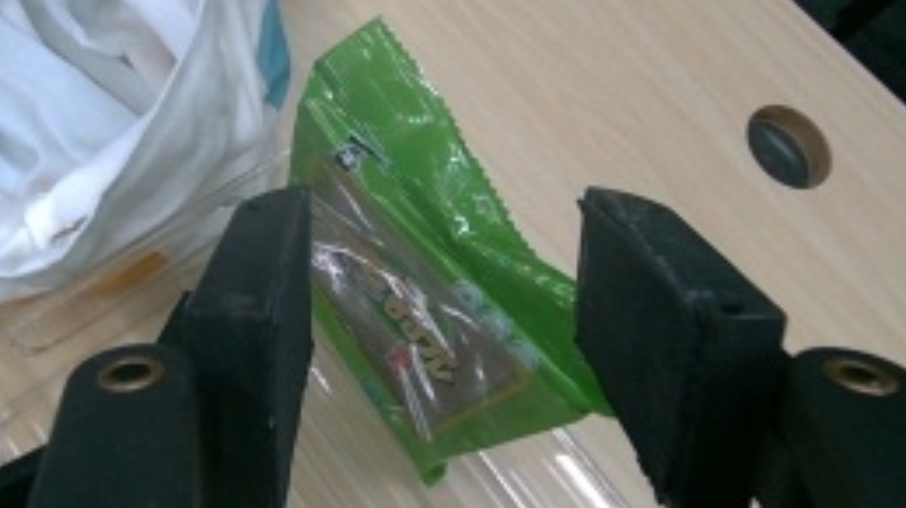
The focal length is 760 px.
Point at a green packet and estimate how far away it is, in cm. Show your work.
Pixel: (439, 303)
Edges: (304, 97), (533, 432)
Size in pixels = sqrt((533 - 304)**2 + (432 - 97)**2) = 406 px
Real size ~ 10.9 cm
Distance = focal length * real size / size in pixels = 760 * 10.9 / 406 = 20.4 cm
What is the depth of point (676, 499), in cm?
7.9
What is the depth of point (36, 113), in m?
0.31
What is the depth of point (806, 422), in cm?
6.5
